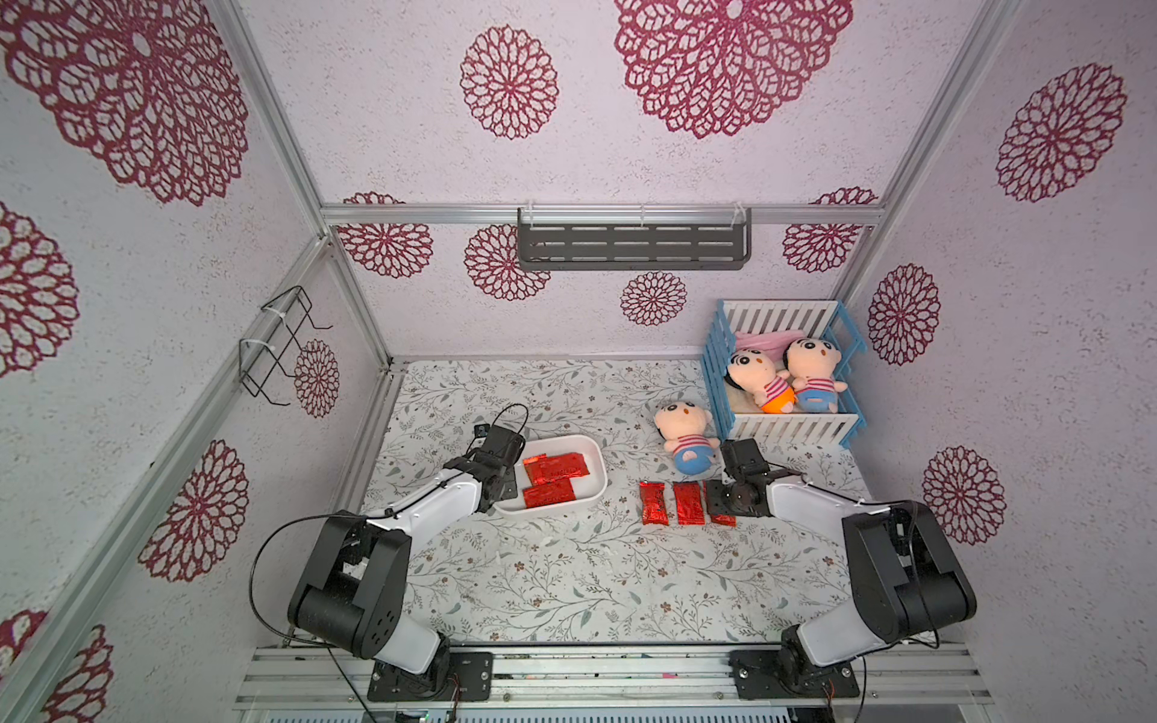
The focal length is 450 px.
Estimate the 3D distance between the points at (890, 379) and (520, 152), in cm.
90.8
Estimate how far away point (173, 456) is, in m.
0.601
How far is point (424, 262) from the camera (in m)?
1.055
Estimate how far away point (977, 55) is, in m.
0.736
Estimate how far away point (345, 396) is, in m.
1.092
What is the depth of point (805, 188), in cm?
93.9
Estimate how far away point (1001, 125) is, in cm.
71.5
